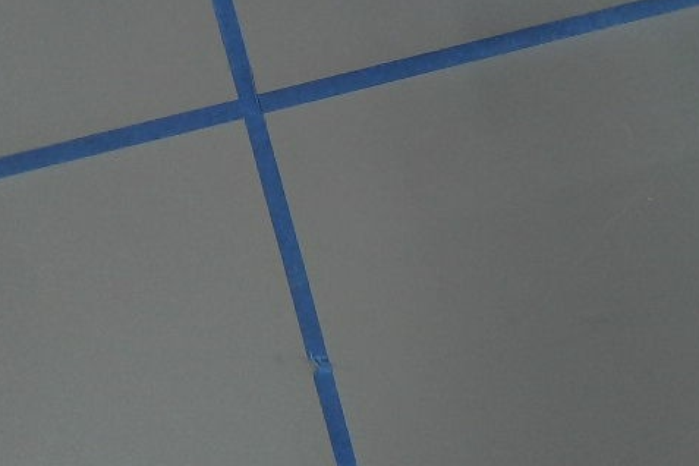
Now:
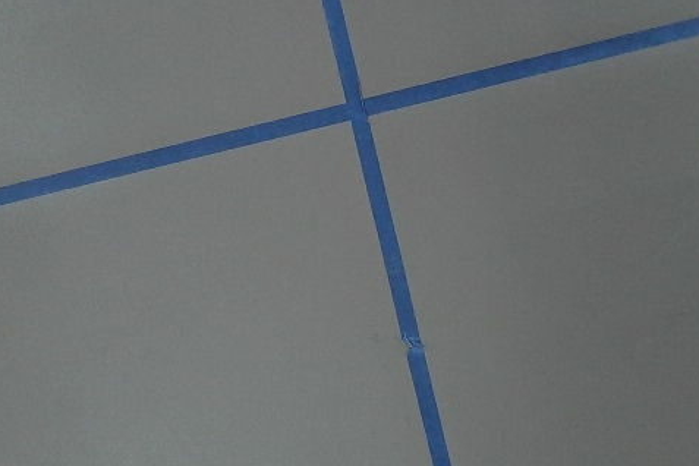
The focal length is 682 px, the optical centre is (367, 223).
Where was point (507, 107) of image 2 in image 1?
[416, 103]
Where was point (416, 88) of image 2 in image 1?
[317, 83]
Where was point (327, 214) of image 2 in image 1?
[220, 223]
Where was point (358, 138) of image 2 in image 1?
[253, 137]
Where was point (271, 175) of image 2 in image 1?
[156, 180]
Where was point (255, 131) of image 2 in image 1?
[136, 131]
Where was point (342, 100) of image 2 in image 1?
[233, 96]
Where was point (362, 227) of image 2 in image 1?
[260, 237]
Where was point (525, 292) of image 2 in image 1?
[439, 302]
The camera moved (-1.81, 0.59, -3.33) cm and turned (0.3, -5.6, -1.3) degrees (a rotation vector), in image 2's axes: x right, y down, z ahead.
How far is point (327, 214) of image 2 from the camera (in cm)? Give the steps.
Same point in image 1: (220, 223)
Lens distortion: small
Without the rotation = (220, 223) rotated by (-0.3, 5.6, 1.3) degrees = (289, 224)
Disparity in x = 289 − 327 = -38 px
Pixels from centre = 289 − 367 = -78 px
Depth = (focal length × move right − pixels from centre × move ahead) ÷ disparity = (682 × (-1.81) − (-78) × (-3.33)) ÷ (-38) = (-1234.42 − 259.74) ÷ (-38) = -1494.16 ÷ (-38) = 39.3 cm
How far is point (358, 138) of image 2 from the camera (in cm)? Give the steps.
Same point in image 1: (253, 137)
Lens distortion: small
Without the rotation = (253, 137) rotated by (-0.3, 5.6, 1.3) degrees = (323, 140)
Disparity in x = 323 − 358 = -35 px
Pixels from centre = 323 − 367 = -44 px
Depth = (focal length × move right − pixels from centre × move ahead) ÷ disparity = (682 × (-1.81) − (-44) × (-3.33)) ÷ (-35) = (-1234.42 − 146.52) ÷ (-35) = -1380.94 ÷ (-35) = 39.5 cm
